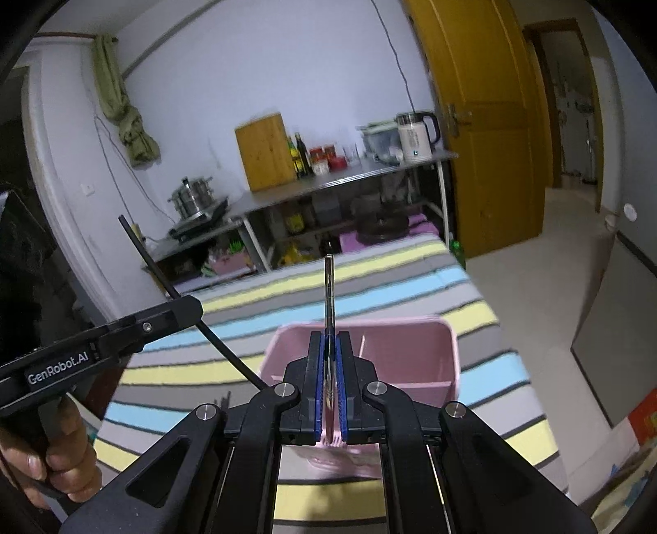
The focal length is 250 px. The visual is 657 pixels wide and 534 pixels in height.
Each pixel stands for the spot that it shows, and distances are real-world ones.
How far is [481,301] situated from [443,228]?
3.491 feet

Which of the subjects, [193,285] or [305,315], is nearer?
[305,315]

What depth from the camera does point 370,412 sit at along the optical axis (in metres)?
0.073

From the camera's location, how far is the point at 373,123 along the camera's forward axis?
1211 millimetres

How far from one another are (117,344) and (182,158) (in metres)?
1.750

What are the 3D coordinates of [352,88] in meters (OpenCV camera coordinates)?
(0.152, -1.111, 1.200)

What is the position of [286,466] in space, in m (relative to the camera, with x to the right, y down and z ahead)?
(-0.045, 0.217, 0.224)

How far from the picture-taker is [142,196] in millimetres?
1277

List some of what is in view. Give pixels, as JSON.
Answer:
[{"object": "slim metal utensil", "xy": [329, 288]}]

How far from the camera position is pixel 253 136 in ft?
4.291

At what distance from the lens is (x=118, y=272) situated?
103.7cm

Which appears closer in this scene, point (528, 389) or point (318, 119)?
point (528, 389)

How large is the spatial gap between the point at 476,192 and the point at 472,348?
50.37 inches

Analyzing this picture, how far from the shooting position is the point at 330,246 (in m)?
1.610

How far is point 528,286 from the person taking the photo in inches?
43.74

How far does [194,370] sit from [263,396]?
0.409m

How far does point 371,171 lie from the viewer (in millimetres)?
1087
